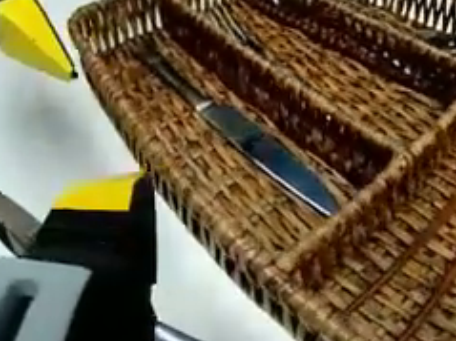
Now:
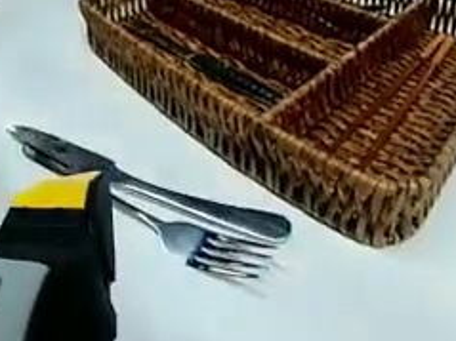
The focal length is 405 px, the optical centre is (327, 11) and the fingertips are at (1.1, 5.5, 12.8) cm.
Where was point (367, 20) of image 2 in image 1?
[450, 67]
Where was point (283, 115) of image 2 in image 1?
[316, 248]
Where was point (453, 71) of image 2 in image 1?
out of view
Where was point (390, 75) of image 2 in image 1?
out of view
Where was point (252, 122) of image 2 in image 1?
[264, 273]
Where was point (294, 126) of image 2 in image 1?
[335, 250]
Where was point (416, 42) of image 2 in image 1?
out of view
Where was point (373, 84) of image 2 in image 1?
[452, 165]
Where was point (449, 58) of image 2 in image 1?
out of view
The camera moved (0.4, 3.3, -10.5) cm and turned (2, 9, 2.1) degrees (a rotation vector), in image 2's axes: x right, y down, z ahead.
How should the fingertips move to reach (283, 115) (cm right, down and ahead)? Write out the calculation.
In image 1: (316, 248)
Lens distortion: too large to triangulate
Depth by eye ≈ 23.2 cm
Right of the camera ≈ -2.6 cm
Down from the camera ≈ 6.1 cm
From the fingertips = (right, down, depth) - fingertips = (-2.6, 6.1, 23.2) - (1.1, 5.5, 12.8) = (-3.7, 0.6, 10.4) cm
Would closing now pinch that exact spot? no
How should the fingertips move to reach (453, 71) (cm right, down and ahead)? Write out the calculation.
In image 1: out of view, so can't triangulate
Depth by eye ≈ 34.4 cm
Right of the camera ≈ 11.2 cm
Down from the camera ≈ 5.3 cm
From the fingertips = (right, down, depth) - fingertips = (11.2, 5.3, 34.4) - (1.1, 5.5, 12.8) = (10.1, -0.2, 21.6) cm
Would closing now pinch that exact spot? no
